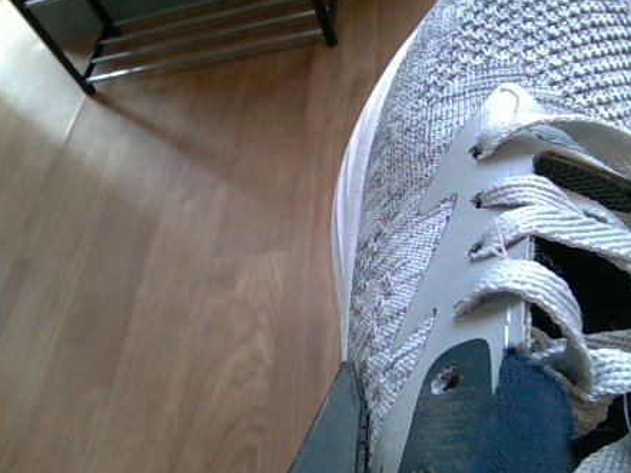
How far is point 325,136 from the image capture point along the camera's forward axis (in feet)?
2.740

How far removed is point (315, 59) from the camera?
95.4cm

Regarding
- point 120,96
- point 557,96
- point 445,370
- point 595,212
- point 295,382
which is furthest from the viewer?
point 120,96

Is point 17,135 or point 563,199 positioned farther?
point 17,135

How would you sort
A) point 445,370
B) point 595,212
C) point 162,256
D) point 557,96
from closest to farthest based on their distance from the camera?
point 445,370
point 595,212
point 557,96
point 162,256

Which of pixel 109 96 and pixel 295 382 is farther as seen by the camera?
pixel 109 96

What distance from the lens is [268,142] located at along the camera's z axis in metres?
0.868

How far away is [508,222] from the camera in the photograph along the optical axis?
0.087 m

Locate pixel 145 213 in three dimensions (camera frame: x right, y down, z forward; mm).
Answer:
(-256, -34, 865)

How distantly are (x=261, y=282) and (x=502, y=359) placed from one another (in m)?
0.663

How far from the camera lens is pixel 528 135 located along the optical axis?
4.06 inches

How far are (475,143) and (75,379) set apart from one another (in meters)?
0.744

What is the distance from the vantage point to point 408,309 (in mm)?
94

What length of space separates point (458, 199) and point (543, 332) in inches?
1.35

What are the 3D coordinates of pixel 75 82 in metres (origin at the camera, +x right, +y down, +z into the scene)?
(-0.486, -0.312, 1.165)

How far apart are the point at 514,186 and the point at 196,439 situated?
2.024 feet

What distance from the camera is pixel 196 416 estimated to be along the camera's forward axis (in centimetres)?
65.3

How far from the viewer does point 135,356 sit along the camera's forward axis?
72.6cm

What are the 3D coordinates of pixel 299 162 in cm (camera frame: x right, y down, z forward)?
(-2.2, -10.6, 82.1)

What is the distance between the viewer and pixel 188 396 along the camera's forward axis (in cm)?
67.0

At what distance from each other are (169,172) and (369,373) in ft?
2.809

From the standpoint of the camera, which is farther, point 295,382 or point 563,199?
point 295,382

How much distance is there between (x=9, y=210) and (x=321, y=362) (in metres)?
0.658
